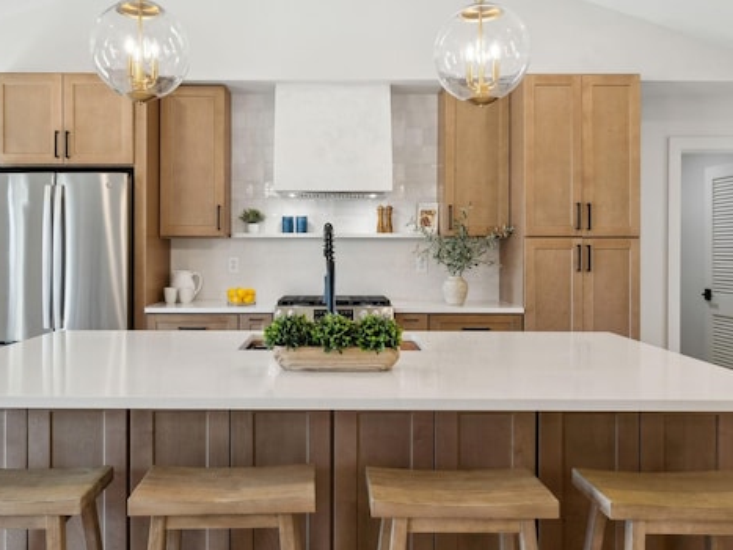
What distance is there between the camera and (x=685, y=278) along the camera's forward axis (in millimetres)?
6218

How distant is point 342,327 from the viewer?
1931 millimetres

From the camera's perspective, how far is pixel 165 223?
4256 millimetres

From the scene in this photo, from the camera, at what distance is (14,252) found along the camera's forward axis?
388cm

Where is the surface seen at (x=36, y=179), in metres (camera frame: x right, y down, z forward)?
(-2.00, -0.58, 3.87)

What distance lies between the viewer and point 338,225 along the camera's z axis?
4.69 metres

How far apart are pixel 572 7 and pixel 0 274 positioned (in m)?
4.00

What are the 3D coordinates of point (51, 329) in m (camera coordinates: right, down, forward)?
(-1.91, 0.33, 3.88)

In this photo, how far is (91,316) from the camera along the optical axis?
154 inches

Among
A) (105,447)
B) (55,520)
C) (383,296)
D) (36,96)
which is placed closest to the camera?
(55,520)

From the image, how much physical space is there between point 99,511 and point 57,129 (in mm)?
2896

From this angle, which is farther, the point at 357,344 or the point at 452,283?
the point at 452,283

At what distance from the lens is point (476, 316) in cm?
414

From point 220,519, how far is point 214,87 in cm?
335

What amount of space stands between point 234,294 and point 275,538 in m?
2.59

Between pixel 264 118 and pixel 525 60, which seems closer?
pixel 525 60

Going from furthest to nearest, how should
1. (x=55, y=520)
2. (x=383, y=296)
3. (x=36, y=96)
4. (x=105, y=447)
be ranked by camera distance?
(x=383, y=296), (x=36, y=96), (x=105, y=447), (x=55, y=520)

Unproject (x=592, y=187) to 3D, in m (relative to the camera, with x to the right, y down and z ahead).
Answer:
(1.40, -0.54, 4.15)

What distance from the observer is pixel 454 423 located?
1915 mm

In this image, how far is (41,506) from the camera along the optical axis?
1522mm

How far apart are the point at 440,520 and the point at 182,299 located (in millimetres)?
3153

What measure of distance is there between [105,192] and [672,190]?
3.89 meters

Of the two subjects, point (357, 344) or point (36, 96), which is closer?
point (357, 344)
